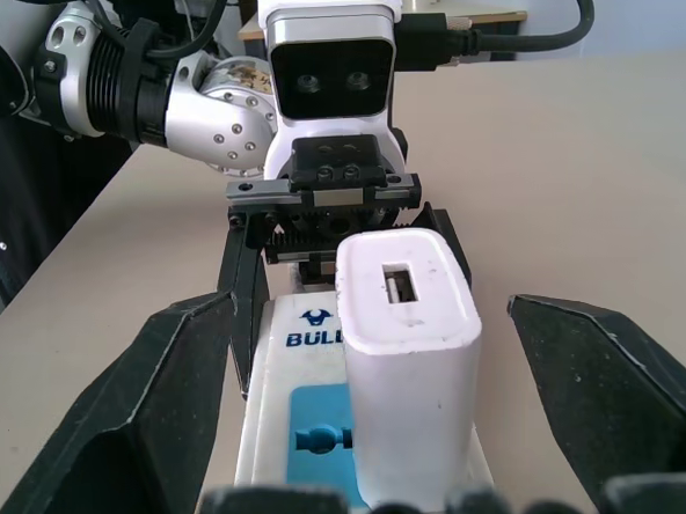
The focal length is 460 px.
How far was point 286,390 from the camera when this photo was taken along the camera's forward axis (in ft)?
0.425

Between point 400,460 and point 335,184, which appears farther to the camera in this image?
point 335,184

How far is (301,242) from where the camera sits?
19.0 cm

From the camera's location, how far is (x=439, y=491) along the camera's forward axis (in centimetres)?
9.3

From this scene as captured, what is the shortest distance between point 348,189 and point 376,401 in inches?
4.22

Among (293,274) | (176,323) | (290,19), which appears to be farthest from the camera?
(293,274)

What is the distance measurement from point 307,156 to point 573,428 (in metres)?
0.130

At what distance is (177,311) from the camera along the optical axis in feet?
0.253

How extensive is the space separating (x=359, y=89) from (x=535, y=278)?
0.127 meters

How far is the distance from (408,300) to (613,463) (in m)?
0.045

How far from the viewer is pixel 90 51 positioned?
23.7 centimetres

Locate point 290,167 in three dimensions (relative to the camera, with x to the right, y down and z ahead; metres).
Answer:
(-0.021, -0.036, 0.184)

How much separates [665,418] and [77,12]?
0.958ft

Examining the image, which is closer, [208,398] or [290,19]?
[208,398]

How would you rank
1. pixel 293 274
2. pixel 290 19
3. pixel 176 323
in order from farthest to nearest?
pixel 293 274, pixel 290 19, pixel 176 323

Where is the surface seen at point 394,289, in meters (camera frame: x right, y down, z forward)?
(0.011, 0.007, 0.097)

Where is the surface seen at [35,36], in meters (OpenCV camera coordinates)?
(-0.157, -0.113, 0.231)

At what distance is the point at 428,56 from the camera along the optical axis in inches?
6.72

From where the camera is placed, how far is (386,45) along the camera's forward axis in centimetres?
14.9

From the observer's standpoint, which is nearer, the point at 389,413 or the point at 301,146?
the point at 389,413

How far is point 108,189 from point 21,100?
0.100 metres

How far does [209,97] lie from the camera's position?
0.251 metres

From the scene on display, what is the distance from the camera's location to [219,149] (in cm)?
26.1
